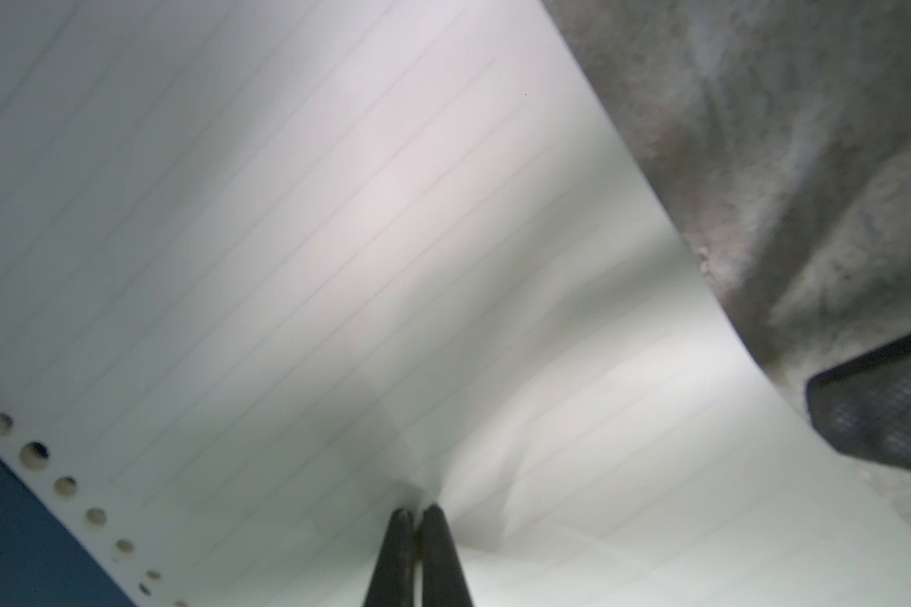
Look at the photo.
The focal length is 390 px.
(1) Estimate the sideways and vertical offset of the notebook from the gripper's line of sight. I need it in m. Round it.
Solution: 0.03 metres left / 0.06 metres up
